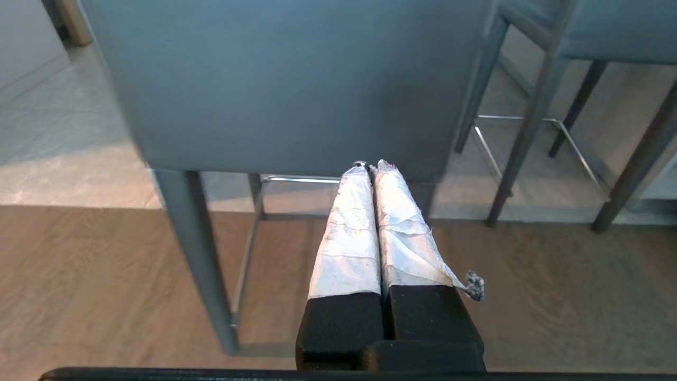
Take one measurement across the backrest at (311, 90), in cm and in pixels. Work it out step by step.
Actual size ≈ 35.3 cm
Edges: (116, 90), (467, 90)
Size in pixels = 467 − 116 = 351 px
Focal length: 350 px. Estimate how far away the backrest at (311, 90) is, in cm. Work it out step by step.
Depth = focal length × actual size / size in pixels = 350 × 35.3 / 351 = 35.2 cm
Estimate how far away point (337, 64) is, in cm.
32.1
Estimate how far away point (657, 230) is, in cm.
108.0
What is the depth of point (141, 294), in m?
0.869
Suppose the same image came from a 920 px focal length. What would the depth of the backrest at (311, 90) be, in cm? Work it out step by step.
Depth = focal length × actual size / size in pixels = 920 × 35.3 / 351 = 92.5 cm
